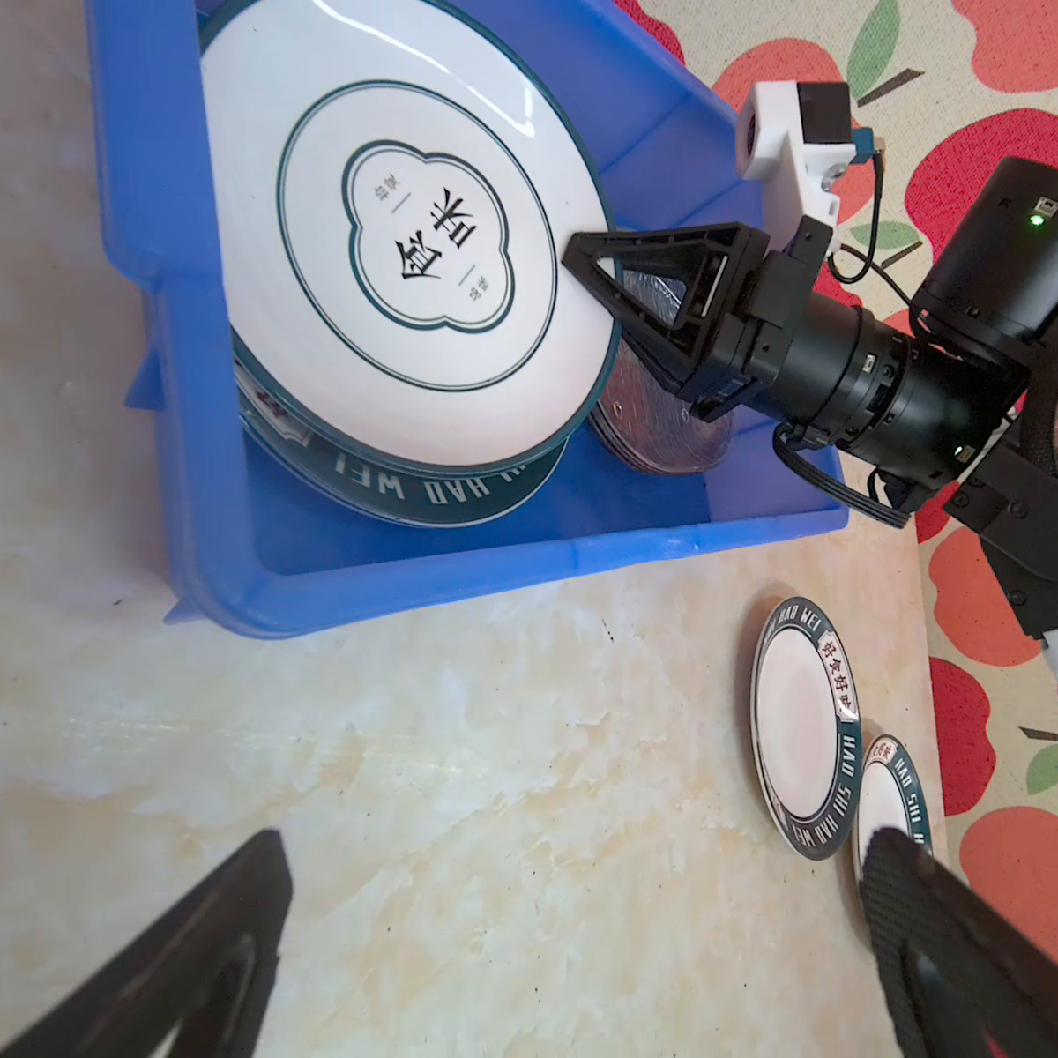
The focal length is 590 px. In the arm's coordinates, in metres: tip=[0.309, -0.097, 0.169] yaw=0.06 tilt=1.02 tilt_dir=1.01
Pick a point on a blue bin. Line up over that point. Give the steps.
Blue bin: pixel (376, 567)
Where the gripper would land: (253, 785)
Gap right in the image: about -0.008 m (measured parallel to the ground, though from here the point appears right of the landing spot)
Gap up in the image: about 0.055 m
Image right, in the arm's axes = (cos(yaw), sin(yaw)) = (cos(0.06), sin(0.06)) = (0.998, 0.060)
Image up, in the arm's axes = (-sin(yaw), cos(yaw)) = (-0.060, 0.998)
Move = gap right * image right + gap up * image up = -0.008 * (0.998, 0.060) + 0.055 * (-0.060, 0.998) = (-0.011, 0.054) m
New position = tip + move = (0.309, -0.097) + (-0.011, 0.054) = (0.298, -0.043) m
Distance to move = sqrt((-0.011)^2 + 0.054^2) = 0.055 m
Lined up to begin with (within 0.02 m)? 0.055 >= 0.02, so no
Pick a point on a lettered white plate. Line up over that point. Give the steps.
Lettered white plate: pixel (406, 189)
Where the gripper would land: (253, 785)
Gap right in the image: about 0.011 m
Gap up in the image: about 0.212 m
Image right, in the arm's axes = (cos(yaw), sin(yaw)) = (cos(0.06), sin(0.06)) = (0.998, 0.060)
Image up, in the arm's axes = (-sin(yaw), cos(yaw)) = (-0.060, 0.998)
Move = gap right * image right + gap up * image up = 0.011 * (0.998, 0.060) + 0.212 * (-0.060, 0.998) = (-0.002, 0.212) m
New position = tip + move = (0.309, -0.097) + (-0.002, 0.212) = (0.307, 0.115) m
Distance to move = sqrt((-0.002)^2 + 0.212^2) = 0.212 m
Lined up to begin with (within 0.02 m)? 0.212 >= 0.02, so no
